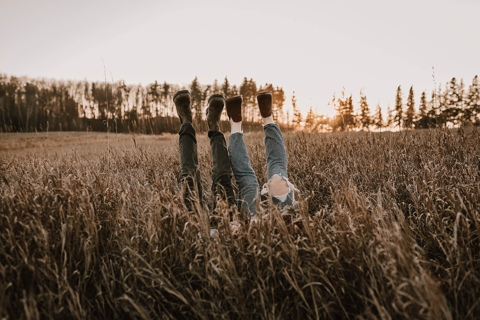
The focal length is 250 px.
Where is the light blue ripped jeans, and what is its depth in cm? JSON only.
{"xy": [248, 173], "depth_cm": 130.3}
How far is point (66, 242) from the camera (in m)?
0.871
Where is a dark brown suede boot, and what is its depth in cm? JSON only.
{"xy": [214, 110], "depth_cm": 141.9}
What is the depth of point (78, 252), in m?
0.864
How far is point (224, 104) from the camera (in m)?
1.452
